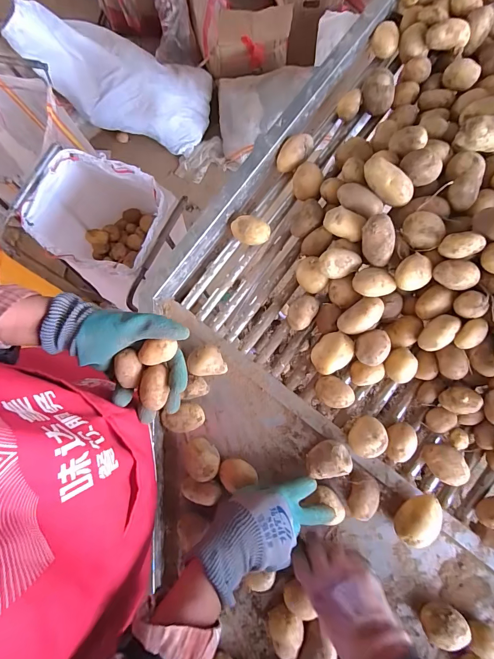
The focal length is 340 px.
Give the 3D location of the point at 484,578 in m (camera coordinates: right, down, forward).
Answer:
(0.322, 0.338, 0.465)

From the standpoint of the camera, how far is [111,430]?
340mm

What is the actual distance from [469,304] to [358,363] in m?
0.162

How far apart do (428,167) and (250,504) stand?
1.605ft

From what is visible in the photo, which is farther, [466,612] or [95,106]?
[95,106]

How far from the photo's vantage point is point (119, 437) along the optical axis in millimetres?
342

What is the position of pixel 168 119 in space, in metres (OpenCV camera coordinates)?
(-0.296, -0.792, 1.289)

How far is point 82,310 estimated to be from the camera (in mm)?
373

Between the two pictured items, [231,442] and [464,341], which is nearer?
[464,341]

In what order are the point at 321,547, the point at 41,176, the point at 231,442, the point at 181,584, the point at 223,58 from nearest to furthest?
the point at 181,584
the point at 321,547
the point at 231,442
the point at 41,176
the point at 223,58

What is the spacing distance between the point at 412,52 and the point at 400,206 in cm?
30.4

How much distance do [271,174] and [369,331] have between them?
313 millimetres

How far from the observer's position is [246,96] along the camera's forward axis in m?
1.238

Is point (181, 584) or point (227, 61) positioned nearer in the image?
point (181, 584)

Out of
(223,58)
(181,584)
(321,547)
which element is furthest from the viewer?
(223,58)

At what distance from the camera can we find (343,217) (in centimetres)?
49.5

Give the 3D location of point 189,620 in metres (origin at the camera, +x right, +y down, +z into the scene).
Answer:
(-0.053, 0.272, 0.320)

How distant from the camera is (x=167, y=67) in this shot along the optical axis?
1295 millimetres

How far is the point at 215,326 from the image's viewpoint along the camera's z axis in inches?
21.97

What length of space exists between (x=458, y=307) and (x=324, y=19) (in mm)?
1586

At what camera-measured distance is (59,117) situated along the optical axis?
0.802m

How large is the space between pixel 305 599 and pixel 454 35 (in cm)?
85.7

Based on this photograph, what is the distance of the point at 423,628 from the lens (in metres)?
0.442
